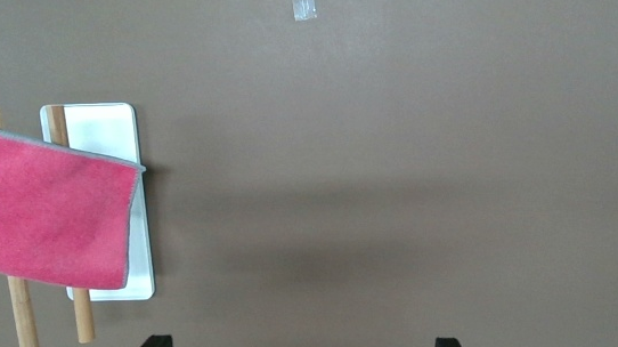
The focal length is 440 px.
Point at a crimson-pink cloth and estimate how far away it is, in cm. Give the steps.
Position in the image: (48, 207)
Opposite edges: (32, 278), (57, 146)
Span in pixels = sqrt((57 - 32)**2 + (278 - 146)**2) = 134 px
Physical span ~ 12.3 cm
Depth = focal length * physical span / span in pixels = 440 * 12.3 / 134 = 40.4 cm
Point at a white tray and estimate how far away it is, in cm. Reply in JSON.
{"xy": [100, 128], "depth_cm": 51.0}
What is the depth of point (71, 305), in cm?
55.1
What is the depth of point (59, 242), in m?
0.411
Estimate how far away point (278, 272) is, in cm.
54.2
